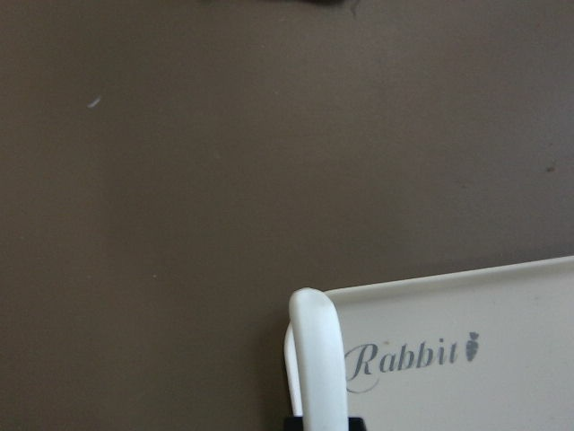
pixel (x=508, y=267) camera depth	249 millimetres
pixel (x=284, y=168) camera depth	273 millimetres
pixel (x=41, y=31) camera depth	297 millimetres
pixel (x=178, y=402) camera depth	257 millimetres
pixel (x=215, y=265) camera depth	267 millimetres
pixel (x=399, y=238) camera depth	263 millimetres
